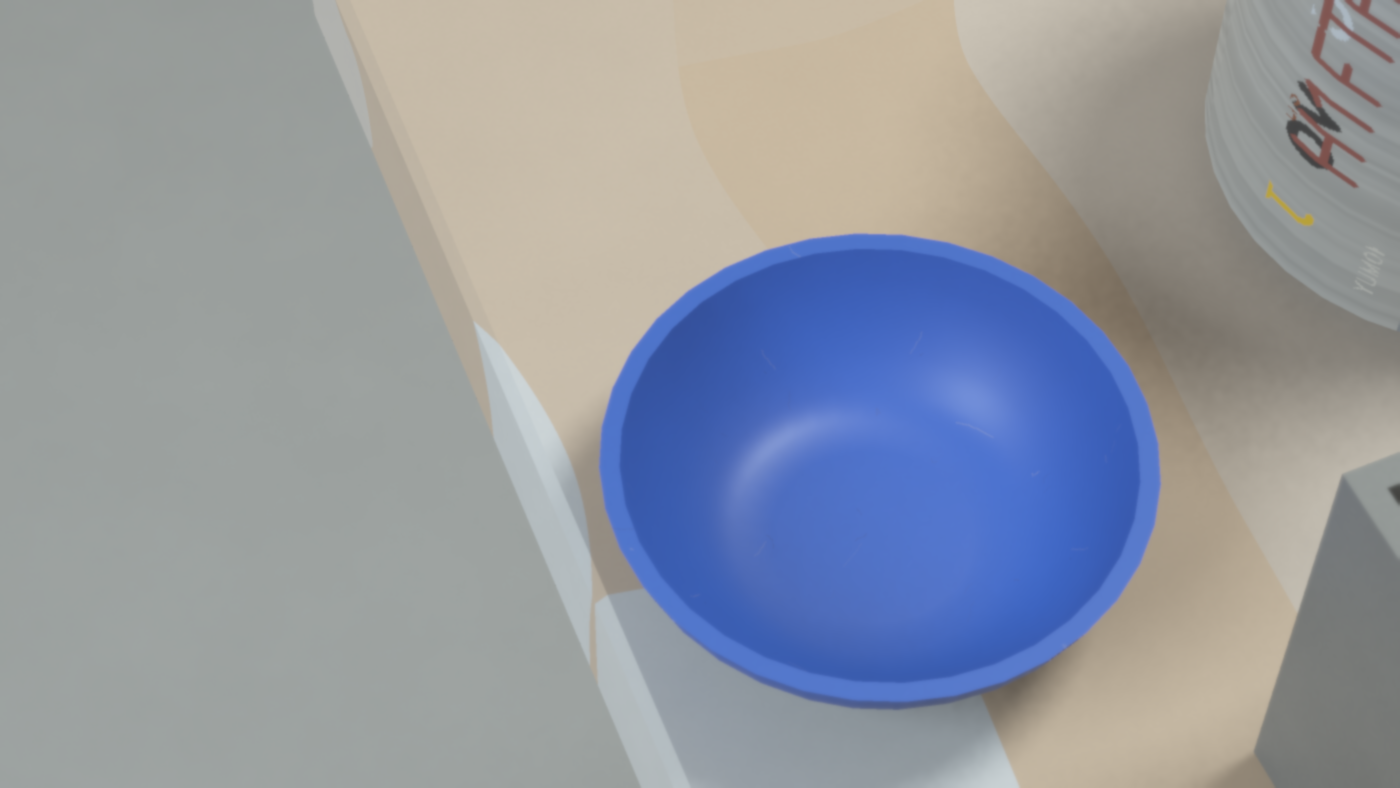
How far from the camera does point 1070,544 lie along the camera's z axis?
0.466m

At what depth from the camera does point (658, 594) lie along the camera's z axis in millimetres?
443

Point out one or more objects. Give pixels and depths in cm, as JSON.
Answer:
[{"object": "bowl", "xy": [879, 470], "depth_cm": 48.2}]

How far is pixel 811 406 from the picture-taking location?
486 mm

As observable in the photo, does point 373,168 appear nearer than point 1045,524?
No

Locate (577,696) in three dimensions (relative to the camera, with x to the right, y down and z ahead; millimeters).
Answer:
(-52, 127, 1304)

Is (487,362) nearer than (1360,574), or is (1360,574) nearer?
(1360,574)

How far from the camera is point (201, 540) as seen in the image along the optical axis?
1348 mm

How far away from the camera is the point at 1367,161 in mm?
469

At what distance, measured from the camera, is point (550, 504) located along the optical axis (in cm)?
48.7

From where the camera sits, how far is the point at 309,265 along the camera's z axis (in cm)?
143.3

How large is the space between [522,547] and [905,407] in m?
0.869

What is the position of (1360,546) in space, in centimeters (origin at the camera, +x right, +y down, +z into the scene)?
(8.5, 2.0, 39.9)

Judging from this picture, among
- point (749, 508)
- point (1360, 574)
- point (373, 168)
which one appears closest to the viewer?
point (1360, 574)

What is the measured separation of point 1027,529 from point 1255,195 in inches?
2.77

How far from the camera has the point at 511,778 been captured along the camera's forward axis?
50.48 inches

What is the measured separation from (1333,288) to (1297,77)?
0.041 metres

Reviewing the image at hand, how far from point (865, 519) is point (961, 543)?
0.015 m
